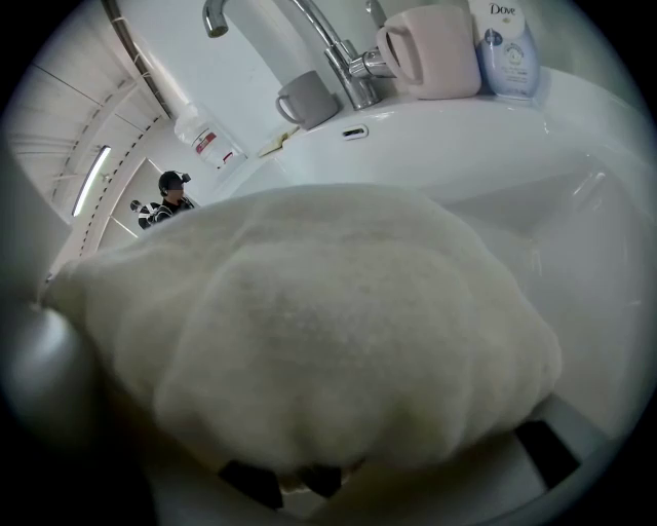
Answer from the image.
### distance from camera to point (247, 167), in cm?
46.0 centimeters

### From where the camera is, is point (224, 138) the more distant one compared to point (223, 196)? Reply YES or NO.
YES

### How distant is point (224, 138) from point (285, 127), in cm?
96.3 centimeters

### Depth estimate for point (285, 127), please. Give it in cm.
42.4 centimeters

### Could you estimate how far point (368, 137) is from the camera, in cm?
18.1 centimeters

### How far from the camera would you say point (370, 162) is, in cm?
21.0 centimeters

### Give the 3D distance separating point (223, 196) and point (370, 162). Give it in cm.
42.7 centimeters

### Would you say point (387, 157) sits under 40 centimeters away from the camera? Reply YES or NO.
YES

